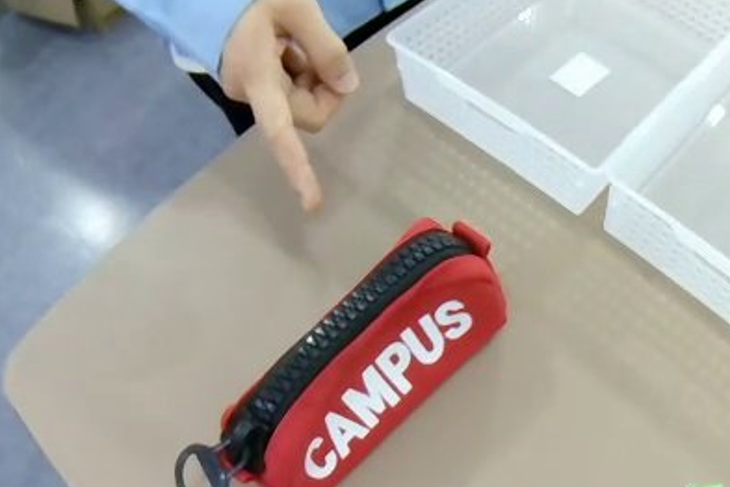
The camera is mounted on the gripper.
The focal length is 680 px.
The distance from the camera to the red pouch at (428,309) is 0.423 m.
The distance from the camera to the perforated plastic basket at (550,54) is 0.607 m.
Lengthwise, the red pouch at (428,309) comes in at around 0.214 m.
